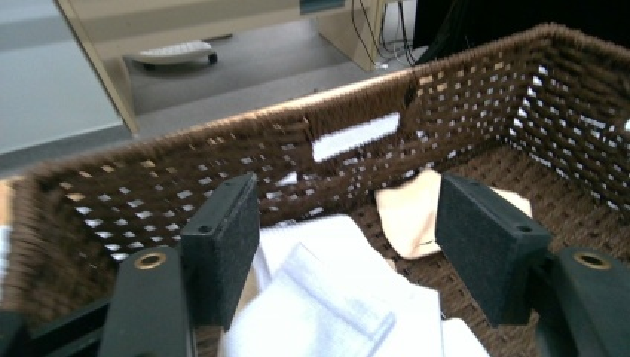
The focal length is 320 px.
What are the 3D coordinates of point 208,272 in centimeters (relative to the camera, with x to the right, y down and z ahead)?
(-2.4, 2.1, 7.1)

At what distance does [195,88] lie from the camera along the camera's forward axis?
5.241 feet

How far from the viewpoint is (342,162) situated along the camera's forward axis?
0.802 ft

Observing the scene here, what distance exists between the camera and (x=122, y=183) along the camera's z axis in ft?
0.576

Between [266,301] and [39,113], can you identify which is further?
[39,113]

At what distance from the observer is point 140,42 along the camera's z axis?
1.166 metres

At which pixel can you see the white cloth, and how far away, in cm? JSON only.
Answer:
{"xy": [327, 313], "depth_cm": 17.2}

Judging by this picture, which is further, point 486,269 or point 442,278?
point 442,278

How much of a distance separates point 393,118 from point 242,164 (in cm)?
11.7

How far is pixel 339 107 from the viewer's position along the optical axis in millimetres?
213

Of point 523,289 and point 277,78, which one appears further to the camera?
point 277,78

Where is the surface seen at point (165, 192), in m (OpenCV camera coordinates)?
(-0.089, 0.008, 0.192)

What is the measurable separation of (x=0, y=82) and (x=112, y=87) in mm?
307

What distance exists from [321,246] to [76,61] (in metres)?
1.293

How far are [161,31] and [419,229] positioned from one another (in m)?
1.265

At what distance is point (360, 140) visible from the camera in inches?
9.42

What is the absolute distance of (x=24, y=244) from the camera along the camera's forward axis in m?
0.125

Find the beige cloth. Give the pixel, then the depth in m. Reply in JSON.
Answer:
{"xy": [404, 213], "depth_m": 0.267}

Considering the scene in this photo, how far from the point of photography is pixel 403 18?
64.01 inches
